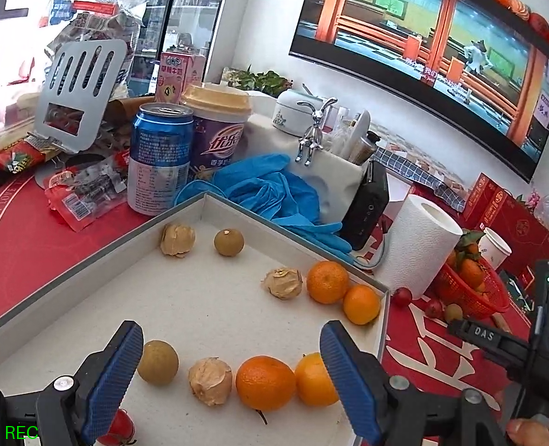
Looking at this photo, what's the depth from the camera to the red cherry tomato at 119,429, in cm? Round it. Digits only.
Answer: 9
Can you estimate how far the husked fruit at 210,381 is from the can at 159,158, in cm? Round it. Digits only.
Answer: 19
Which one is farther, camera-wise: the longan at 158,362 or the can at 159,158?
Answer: can
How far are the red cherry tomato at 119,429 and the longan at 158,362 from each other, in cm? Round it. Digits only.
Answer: 5
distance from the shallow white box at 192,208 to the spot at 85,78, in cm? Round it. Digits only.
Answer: 20
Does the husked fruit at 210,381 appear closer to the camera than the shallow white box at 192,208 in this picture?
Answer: yes
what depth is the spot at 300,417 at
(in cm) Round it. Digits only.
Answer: 15
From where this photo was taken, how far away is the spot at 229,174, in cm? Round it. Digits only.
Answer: 31
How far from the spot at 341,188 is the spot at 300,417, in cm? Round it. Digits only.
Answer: 24
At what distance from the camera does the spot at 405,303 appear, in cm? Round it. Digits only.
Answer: 28
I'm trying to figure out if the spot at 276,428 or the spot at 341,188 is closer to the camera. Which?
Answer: spot at 276,428
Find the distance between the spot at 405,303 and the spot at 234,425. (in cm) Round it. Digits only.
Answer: 22
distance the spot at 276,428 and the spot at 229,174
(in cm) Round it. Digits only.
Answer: 25
